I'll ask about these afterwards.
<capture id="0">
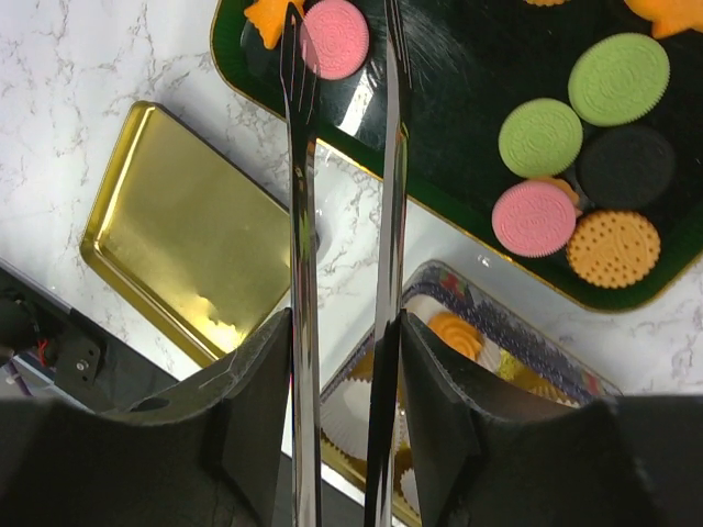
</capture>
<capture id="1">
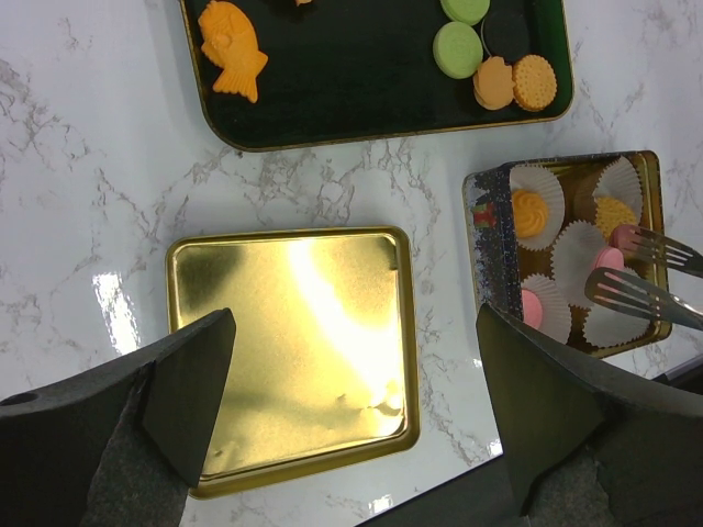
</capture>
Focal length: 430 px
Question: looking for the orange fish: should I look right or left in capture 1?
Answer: left

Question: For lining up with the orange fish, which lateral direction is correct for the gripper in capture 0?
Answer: right

